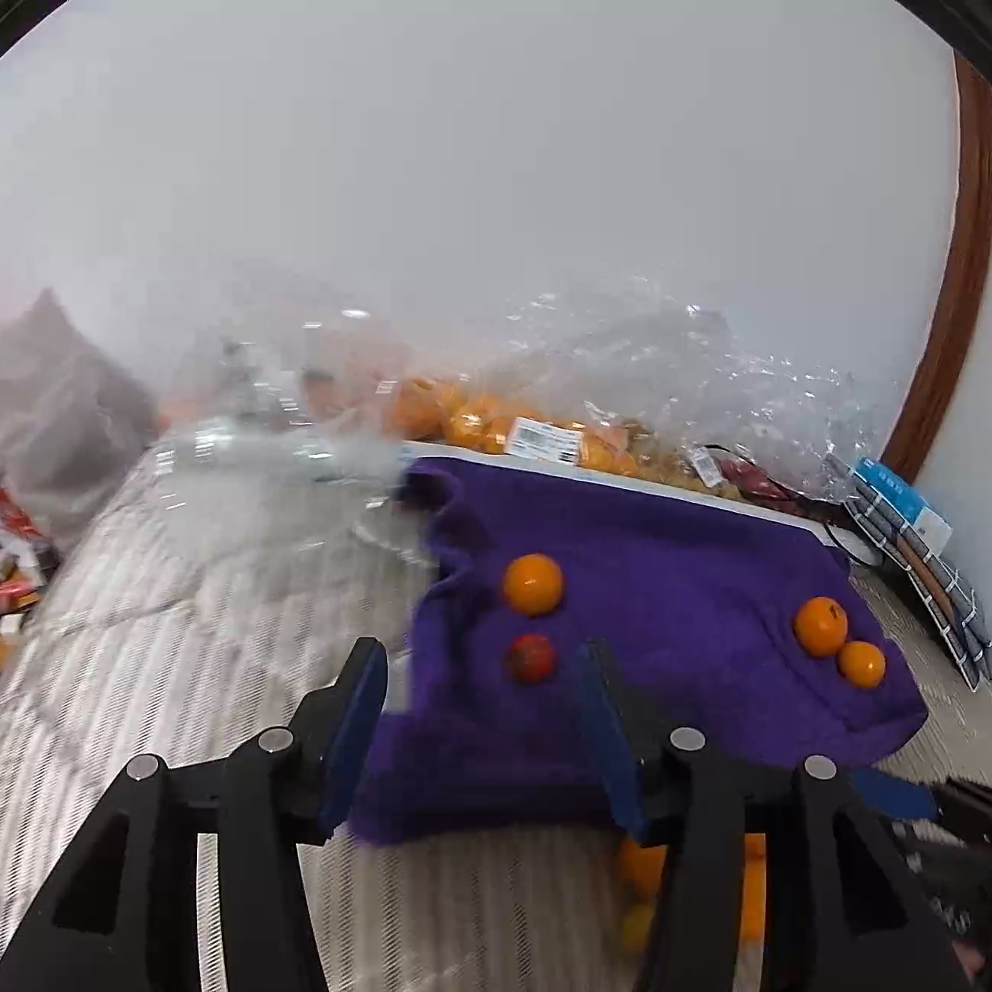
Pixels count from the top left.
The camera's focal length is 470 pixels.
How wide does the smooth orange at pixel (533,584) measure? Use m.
Approx. 0.032 m
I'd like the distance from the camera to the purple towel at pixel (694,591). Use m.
Approx. 0.297 m
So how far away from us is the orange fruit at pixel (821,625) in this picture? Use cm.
Approx. 25.0 cm
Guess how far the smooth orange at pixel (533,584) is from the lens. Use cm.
Approx. 23.8 cm
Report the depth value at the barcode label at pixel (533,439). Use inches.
Approx. 14.9 in
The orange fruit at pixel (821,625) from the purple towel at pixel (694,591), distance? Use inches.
Approx. 3.8 in
